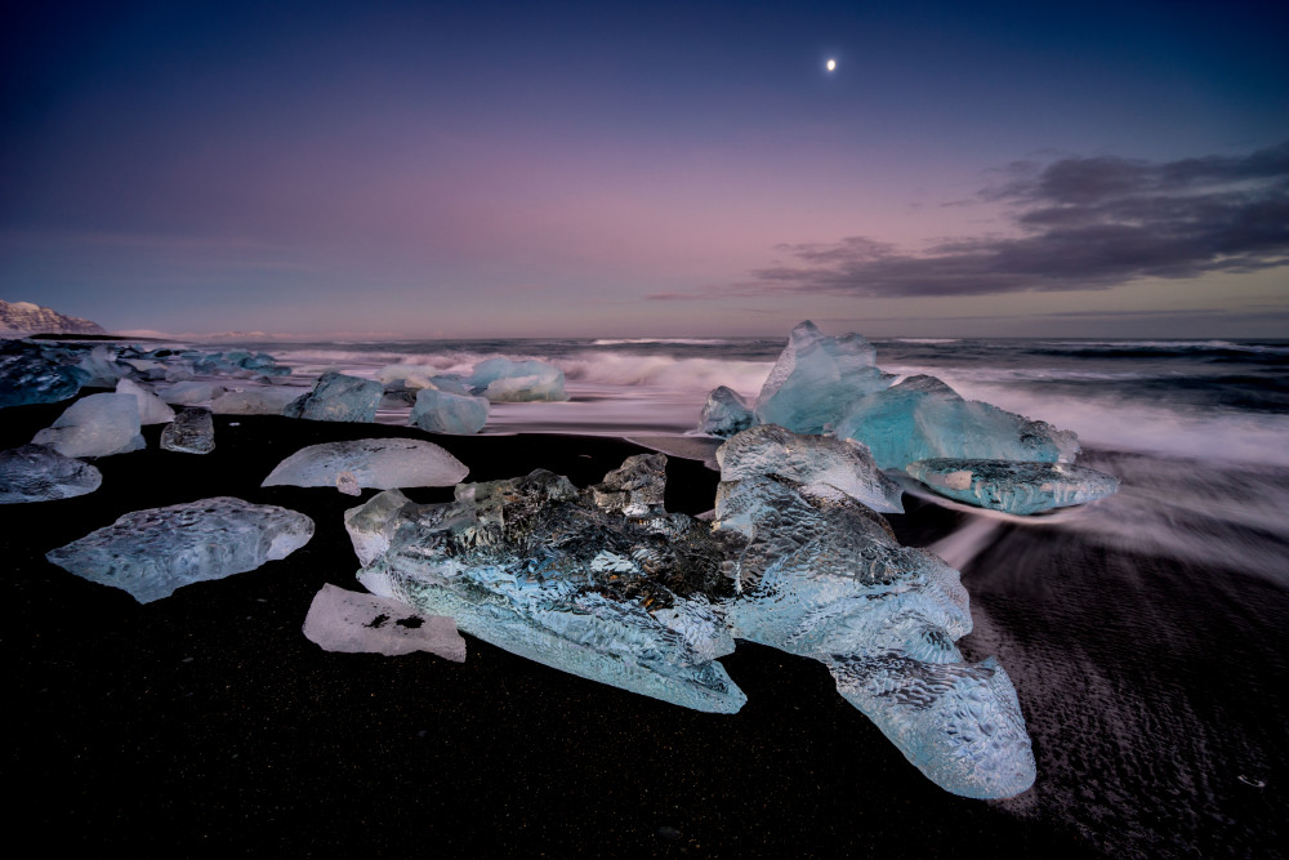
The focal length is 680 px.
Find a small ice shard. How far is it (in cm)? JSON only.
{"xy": [184, 546], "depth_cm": 177.9}
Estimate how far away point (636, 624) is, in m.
1.56
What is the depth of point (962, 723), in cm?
130.9
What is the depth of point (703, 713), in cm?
145.3
